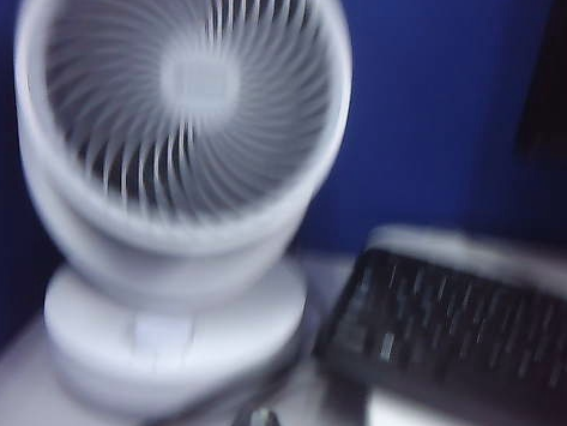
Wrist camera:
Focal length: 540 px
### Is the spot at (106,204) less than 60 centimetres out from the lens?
yep

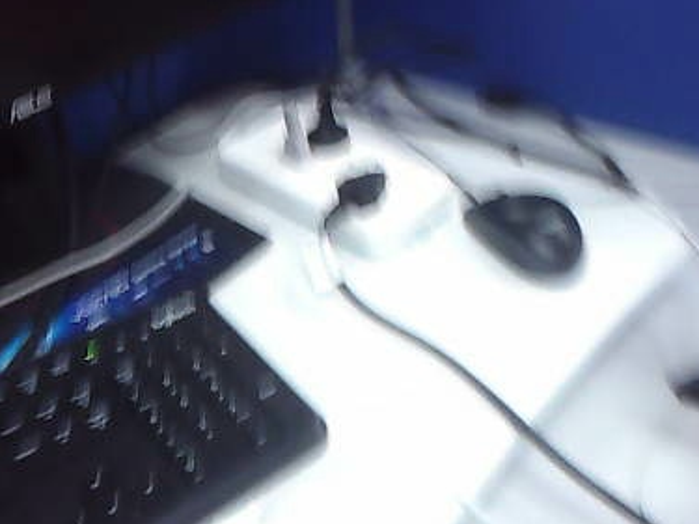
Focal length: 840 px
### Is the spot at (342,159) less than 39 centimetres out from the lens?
nope

